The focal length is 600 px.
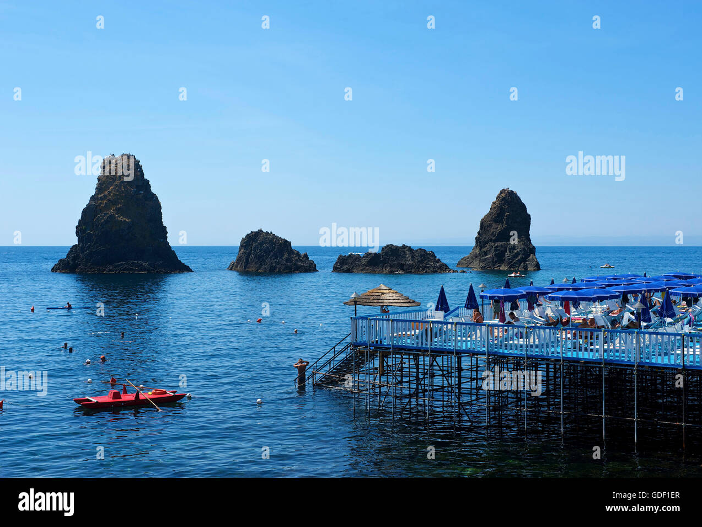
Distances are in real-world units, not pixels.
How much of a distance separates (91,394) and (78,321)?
3715cm

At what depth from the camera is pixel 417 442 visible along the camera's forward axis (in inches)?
1031

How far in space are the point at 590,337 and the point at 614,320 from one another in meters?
6.12

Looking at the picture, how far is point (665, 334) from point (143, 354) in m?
40.9

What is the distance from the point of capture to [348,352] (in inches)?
1454

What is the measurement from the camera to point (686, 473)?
21.6 metres

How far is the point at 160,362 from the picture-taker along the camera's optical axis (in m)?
46.5

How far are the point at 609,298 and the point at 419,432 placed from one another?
11413 millimetres

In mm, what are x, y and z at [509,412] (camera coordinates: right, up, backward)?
(8101, -7598, -30417)

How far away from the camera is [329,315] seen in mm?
75429

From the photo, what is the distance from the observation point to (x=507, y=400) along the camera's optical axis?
1219 inches

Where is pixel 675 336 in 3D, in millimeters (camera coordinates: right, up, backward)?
(12216, -2760, -22446)

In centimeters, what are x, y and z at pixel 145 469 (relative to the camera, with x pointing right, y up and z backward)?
(-822, -822, -2379)

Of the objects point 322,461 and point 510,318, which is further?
point 510,318

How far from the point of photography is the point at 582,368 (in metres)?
29.6

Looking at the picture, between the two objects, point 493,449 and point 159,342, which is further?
point 159,342

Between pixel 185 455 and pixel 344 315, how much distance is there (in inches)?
1972

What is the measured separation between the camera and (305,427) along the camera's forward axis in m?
29.1

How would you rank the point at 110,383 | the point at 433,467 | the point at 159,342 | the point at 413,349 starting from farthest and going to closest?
the point at 159,342 → the point at 110,383 → the point at 413,349 → the point at 433,467

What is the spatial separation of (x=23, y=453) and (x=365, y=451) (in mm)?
14863

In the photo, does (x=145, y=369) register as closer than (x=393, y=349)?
No

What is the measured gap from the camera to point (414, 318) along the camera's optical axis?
32.5m

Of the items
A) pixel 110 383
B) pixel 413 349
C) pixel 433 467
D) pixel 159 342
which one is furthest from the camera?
pixel 159 342
